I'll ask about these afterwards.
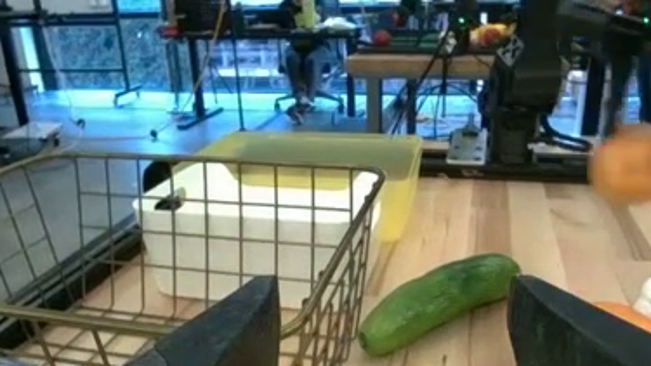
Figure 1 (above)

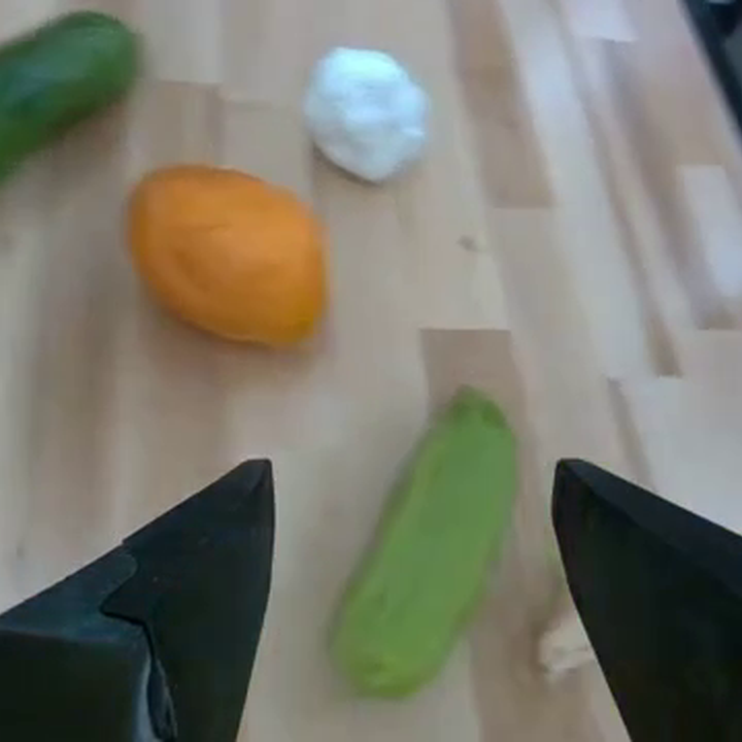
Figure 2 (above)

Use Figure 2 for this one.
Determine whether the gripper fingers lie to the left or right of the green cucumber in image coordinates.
Right
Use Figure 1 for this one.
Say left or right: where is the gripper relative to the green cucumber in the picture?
Left
